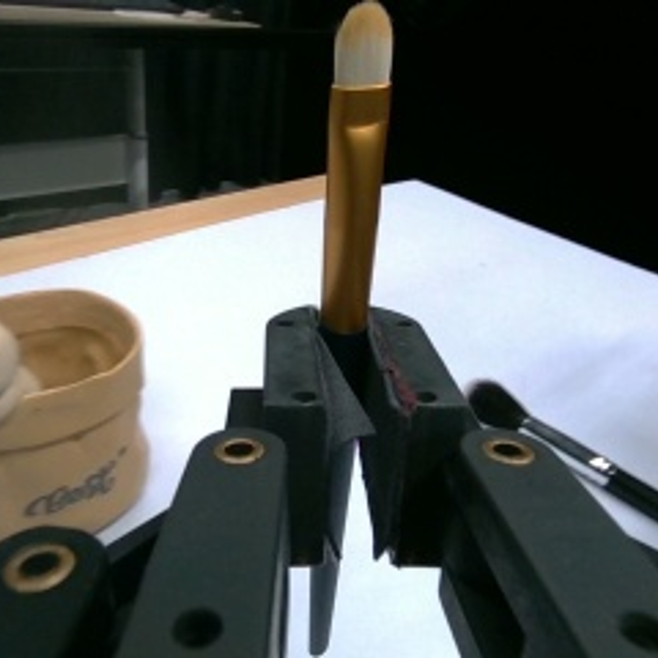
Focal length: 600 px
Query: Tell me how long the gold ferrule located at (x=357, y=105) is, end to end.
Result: I make the gold ferrule located at (x=357, y=105) about 4.1 centimeters.
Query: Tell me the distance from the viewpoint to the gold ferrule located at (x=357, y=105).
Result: I'd say 8.8 centimeters.
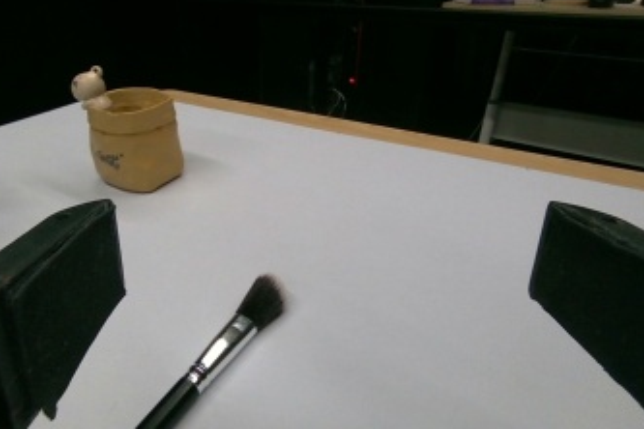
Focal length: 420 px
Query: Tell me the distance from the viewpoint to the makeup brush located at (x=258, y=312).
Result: I'd say 23.2 centimeters.
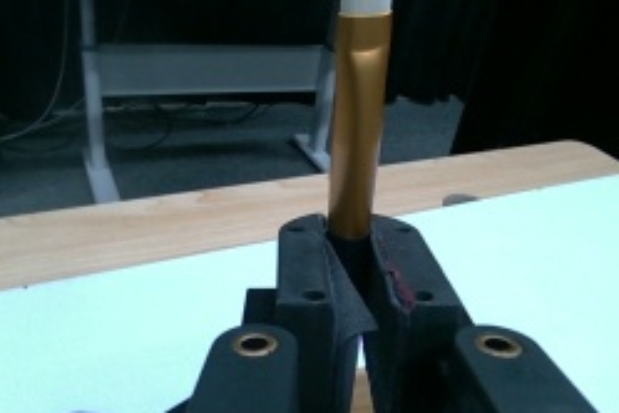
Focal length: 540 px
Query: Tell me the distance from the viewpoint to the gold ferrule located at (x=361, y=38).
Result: I'd say 8.8 centimeters.
